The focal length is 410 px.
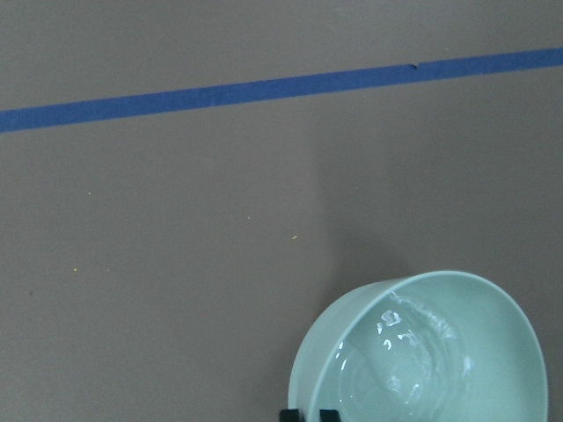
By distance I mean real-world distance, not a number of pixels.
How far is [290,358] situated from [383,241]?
7.9cm

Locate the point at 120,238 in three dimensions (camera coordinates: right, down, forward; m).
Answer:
(-0.080, 0.013, 0.204)

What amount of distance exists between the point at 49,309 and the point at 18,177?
0.217 ft

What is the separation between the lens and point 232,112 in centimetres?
20.9

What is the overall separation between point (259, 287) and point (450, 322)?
0.099 meters

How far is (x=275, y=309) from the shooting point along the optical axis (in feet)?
0.701

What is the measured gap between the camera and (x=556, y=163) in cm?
23.1

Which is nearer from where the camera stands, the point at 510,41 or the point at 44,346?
the point at 44,346

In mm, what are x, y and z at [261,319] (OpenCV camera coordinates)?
(-10, 56, 213)

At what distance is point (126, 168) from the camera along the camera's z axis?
20.3cm

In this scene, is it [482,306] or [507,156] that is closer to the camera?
[482,306]

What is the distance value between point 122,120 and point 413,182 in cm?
15.4

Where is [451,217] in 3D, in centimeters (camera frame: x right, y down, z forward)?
(9.3, 0.3, 22.4)

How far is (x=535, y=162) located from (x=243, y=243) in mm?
170

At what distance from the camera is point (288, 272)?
0.702ft

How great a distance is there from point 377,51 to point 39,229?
0.639 ft

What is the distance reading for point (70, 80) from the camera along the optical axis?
0.199m

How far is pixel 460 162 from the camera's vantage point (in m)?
0.224

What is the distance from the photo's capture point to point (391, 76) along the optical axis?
0.716ft

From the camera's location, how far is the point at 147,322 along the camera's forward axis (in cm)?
20.6

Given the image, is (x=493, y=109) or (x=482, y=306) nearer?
(x=482, y=306)
